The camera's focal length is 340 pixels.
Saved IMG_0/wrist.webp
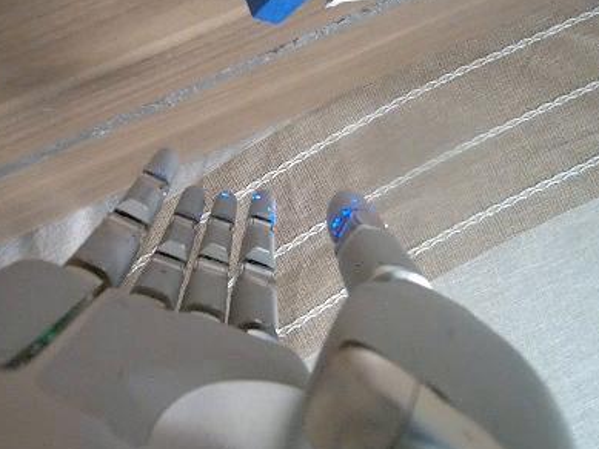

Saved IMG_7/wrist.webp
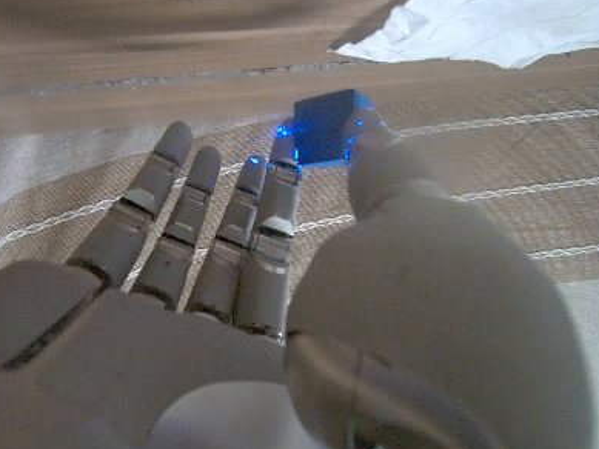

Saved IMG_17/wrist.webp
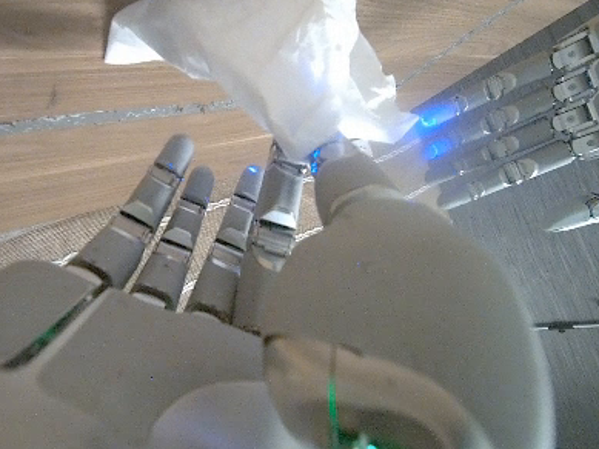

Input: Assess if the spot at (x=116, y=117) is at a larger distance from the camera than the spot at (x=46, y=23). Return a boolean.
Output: True
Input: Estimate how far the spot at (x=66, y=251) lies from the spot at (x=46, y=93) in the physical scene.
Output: 295 millimetres
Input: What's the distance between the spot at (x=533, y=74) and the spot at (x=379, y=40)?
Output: 146 millimetres
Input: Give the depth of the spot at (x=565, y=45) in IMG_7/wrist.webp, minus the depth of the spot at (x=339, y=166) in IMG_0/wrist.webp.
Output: -309 millimetres
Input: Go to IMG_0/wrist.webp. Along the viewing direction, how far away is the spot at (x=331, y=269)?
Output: 565 millimetres
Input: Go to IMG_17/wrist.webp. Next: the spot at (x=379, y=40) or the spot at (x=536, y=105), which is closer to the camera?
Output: The spot at (x=536, y=105)
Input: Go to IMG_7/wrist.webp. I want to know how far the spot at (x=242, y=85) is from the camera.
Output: 285 millimetres
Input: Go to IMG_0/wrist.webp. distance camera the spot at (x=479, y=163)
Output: 616 millimetres
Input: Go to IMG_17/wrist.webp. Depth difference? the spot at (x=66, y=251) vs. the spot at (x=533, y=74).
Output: 136 millimetres
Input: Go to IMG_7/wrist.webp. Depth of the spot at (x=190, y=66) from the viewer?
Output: 210 millimetres
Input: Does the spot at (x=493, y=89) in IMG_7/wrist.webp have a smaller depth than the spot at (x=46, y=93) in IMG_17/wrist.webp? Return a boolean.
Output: False
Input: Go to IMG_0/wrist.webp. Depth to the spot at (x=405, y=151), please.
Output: 594 millimetres
